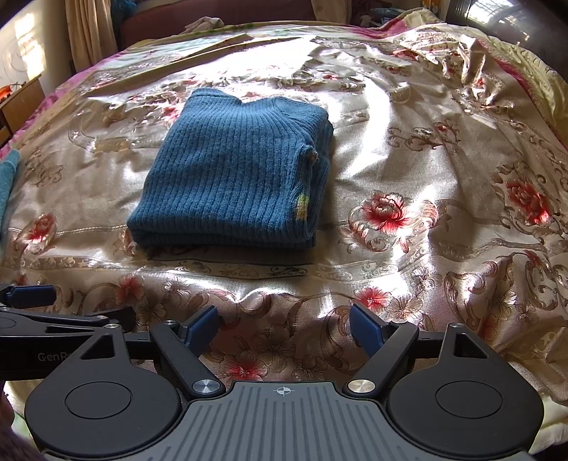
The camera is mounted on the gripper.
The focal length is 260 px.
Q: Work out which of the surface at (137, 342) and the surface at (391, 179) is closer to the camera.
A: the surface at (137, 342)
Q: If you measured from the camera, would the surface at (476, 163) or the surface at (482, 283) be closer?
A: the surface at (482, 283)
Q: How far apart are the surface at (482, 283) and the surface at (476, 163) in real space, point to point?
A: about 10.0 in
